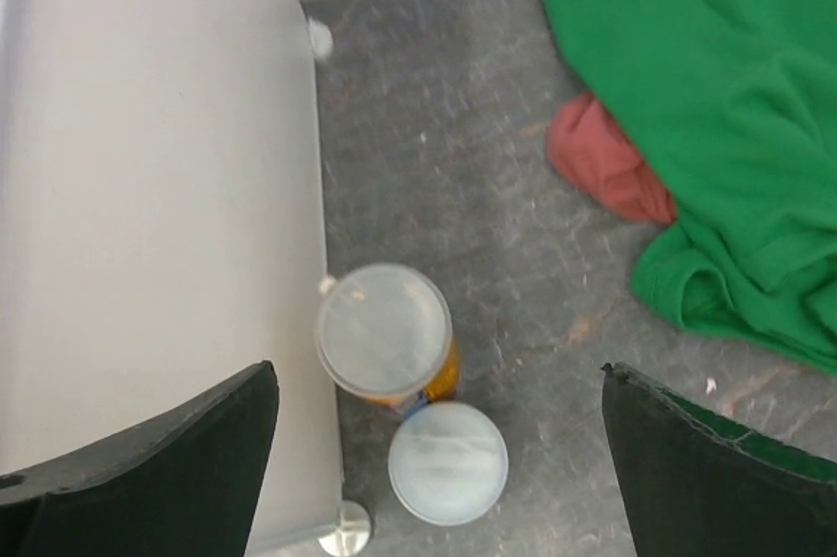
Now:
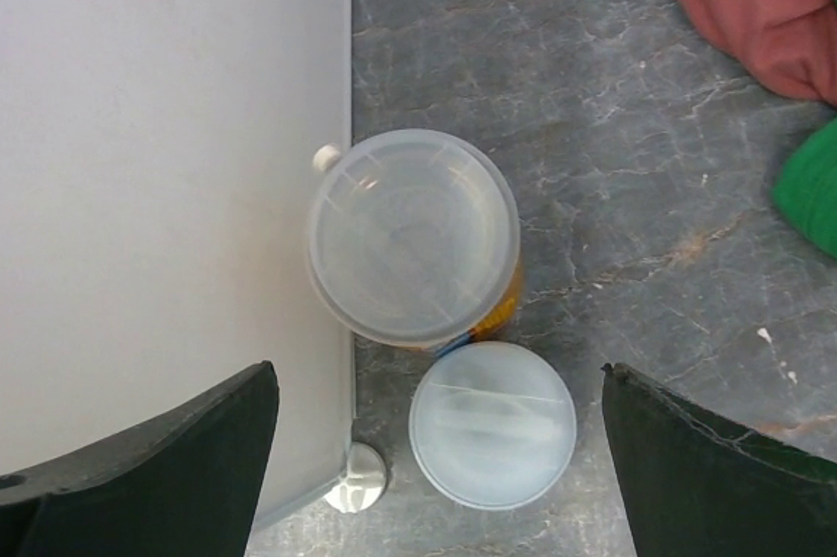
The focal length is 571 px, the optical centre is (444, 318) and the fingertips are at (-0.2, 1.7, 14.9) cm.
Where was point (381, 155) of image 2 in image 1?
[361, 281]
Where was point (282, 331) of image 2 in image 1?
[291, 409]
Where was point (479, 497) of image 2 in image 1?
[445, 519]
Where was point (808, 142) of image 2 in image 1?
[649, 248]
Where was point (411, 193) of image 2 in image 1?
[381, 302]
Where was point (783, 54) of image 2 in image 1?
[622, 194]
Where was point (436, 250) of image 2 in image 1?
[399, 336]
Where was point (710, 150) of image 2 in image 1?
[586, 259]
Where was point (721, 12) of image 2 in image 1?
[578, 169]
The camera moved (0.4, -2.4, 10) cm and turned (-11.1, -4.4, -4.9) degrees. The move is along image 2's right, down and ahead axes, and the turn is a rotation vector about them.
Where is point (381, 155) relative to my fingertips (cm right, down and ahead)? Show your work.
Same point in image 1: (361, 281)
Lens distortion: small
Corrected for the turn = (361, 281) rotated by (11.1, 4.4, 4.9) degrees = (412, 163)
Shift in x = 412 - 381 = 31 px
Pixels from centre = 412 - 444 = -32 px
Depth = (focal length * move right - pixels from centre * move ahead) / shift = (571 * 0.4 - (-32) * 10) / 31 = (228.4 - (-320)) / 31 = 548.4 / 31 = 17.7 cm
Right of the camera = (x - centre x) * depth / focal length = (381 - 444) * 17.7 / 571 = -2.0 cm
Down from the camera = (y - centre y) * depth / focal length = (155 - 318) * 17.7 / 571 = -5.1 cm
From the fingertips = (right, down, depth) - fingertips = (-2.0, -5.1, 17.7) - (-0.2, 1.7, 14.9) = (-1.8, -6.8, 2.8) cm
Between the fingers? no
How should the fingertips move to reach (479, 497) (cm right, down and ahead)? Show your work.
Same point in image 1: (445, 519)
Lens distortion: small
Corrected for the turn = (445, 519) rotated by (11.1, 4.4, 4.9) degrees = (476, 403)
Shift in y = 403 - 497 = -94 px
Pixels from centre = 403 - 318 = 85 px
Depth = (focal length * move down - pixels from centre * move ahead) / shift = (571 * (-2.4) - 85 * 10) / (-94) = (-1370.4 - 850) / (-94) = -2220.4 / (-94) = 23.6 cm
Right of the camera = (x - centre x) * depth / focal length = (479 - 444) * 23.6 / 571 = 1.4 cm
Down from the camera = (y - centre y) * depth / focal length = (497 - 318) * 23.6 / 571 = 7.4 cm
From the fingertips = (right, down, depth) - fingertips = (1.4, 7.4, 23.6) - (-0.2, 1.7, 14.9) = (1.6, 5.7, 8.7) cm
Between the fingers? no
